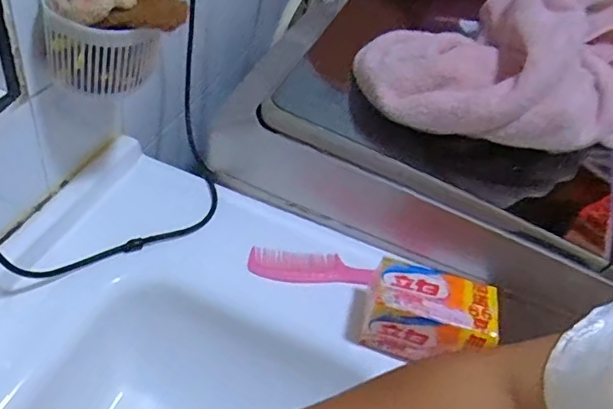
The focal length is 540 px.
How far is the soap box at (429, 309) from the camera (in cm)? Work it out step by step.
Opposite edges: (364, 312), (500, 312)
Physical span: about 13.8 cm
Span in pixels = 500 - 364 = 136 px
Depth = focal length * physical span / span in pixels = 540 * 13.8 / 136 = 54.8 cm
